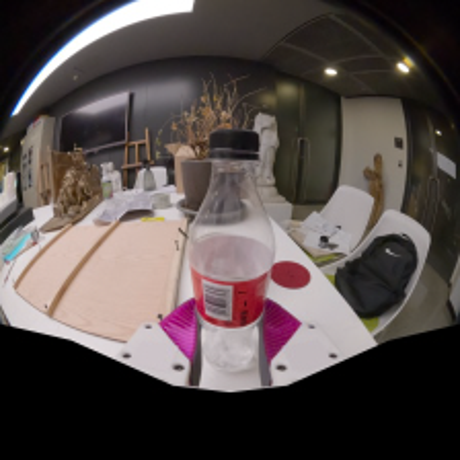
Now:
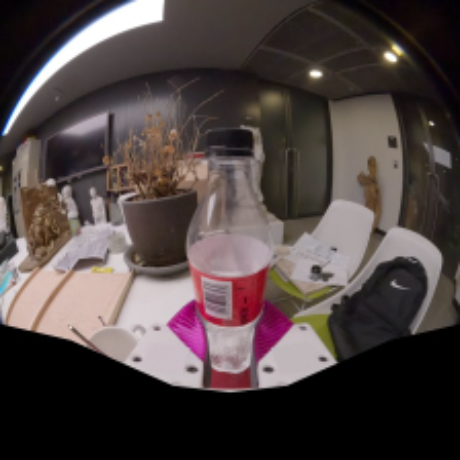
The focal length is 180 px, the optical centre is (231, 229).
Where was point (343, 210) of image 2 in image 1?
[348, 195]
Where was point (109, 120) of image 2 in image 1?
[130, 99]
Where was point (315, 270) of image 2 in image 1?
[323, 239]
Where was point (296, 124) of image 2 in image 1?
[309, 115]
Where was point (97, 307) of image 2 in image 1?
[160, 243]
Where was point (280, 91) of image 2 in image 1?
[296, 83]
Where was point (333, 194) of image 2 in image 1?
[340, 182]
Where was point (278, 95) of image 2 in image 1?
[293, 87]
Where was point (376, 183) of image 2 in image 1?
[381, 179]
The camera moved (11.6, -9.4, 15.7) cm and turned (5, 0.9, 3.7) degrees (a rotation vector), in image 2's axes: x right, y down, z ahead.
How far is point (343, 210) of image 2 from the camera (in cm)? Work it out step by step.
In image 1: (348, 195)
Lens distortion: too large to triangulate
Depth: about 96.5 cm
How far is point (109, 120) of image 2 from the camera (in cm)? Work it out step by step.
In image 1: (130, 99)
Lens distortion: too large to triangulate
Depth: about 179.8 cm
